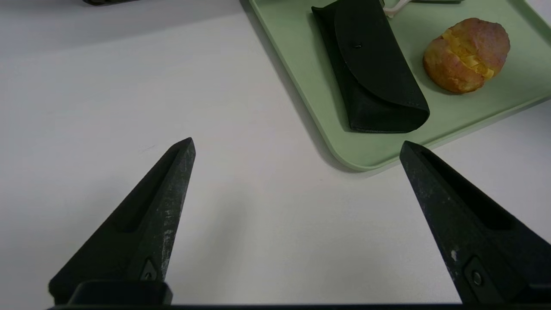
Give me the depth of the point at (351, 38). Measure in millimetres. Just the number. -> 275
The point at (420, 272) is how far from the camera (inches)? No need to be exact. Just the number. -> 9
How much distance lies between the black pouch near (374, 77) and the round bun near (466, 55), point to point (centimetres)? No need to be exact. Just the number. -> 11
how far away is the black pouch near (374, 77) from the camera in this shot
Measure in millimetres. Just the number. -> 258
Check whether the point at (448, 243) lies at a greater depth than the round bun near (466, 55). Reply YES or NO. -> NO
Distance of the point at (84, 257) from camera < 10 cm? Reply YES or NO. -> YES
